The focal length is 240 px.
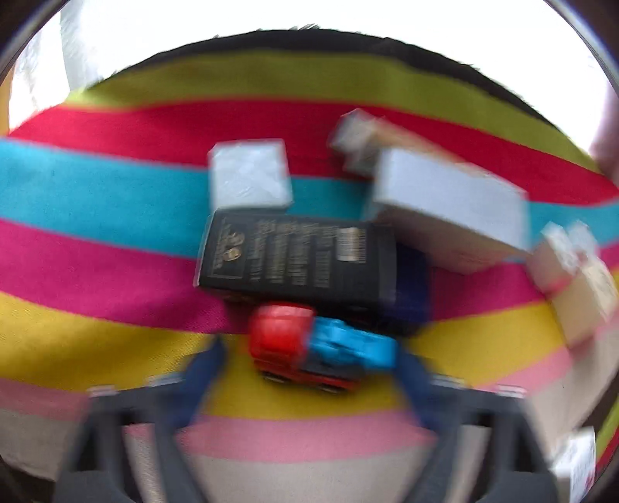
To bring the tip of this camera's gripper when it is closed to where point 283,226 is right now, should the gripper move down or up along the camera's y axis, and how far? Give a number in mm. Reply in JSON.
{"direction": "up", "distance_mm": 48}

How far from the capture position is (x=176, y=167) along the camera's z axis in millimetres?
113

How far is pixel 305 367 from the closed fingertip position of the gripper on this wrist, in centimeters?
5.3

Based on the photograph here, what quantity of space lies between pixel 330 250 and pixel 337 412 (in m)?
0.06

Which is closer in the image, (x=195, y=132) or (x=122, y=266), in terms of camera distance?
(x=122, y=266)

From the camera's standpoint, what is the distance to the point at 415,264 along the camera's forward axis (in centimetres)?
9.8

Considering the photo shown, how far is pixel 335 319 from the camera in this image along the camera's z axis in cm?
8.3

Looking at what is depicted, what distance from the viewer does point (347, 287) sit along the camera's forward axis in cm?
8.1

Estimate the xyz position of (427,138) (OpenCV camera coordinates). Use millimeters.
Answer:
(80, -83, 127)

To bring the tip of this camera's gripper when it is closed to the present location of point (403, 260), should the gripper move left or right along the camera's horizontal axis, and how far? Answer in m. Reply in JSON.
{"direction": "right", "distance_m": 0.042}

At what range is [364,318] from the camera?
0.290 feet

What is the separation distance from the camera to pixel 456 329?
0.10 m

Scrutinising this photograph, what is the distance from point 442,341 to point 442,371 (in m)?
0.01

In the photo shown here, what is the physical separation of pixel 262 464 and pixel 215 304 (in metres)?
0.07

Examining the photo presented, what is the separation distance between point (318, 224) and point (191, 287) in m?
0.07

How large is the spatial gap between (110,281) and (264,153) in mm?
93

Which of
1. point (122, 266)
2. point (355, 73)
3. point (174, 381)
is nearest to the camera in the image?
point (174, 381)

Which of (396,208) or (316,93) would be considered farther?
(316,93)

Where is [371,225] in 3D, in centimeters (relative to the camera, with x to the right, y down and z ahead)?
(2.5, -1.5, 8.8)

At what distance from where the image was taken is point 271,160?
0.330ft

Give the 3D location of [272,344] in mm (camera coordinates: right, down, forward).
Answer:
(-11, 27, 77)

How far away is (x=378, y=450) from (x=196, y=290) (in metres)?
0.11

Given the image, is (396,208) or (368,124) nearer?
(396,208)

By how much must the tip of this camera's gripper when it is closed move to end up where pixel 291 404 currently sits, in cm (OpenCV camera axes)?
(-0.6, 2.1, -4.7)

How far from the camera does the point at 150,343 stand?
86 millimetres

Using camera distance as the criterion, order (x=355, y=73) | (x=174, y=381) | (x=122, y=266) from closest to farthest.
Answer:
1. (x=174, y=381)
2. (x=122, y=266)
3. (x=355, y=73)

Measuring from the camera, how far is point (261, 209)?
3.68 inches
